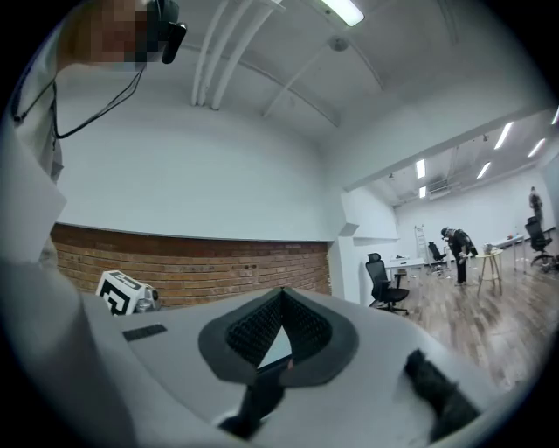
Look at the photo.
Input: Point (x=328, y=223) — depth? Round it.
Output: 168 cm
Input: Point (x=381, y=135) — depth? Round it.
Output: 123 cm
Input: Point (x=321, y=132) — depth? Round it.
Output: 185 cm
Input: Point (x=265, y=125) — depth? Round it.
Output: 146 cm
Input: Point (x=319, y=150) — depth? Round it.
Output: 206 cm
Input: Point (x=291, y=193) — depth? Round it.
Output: 141 cm
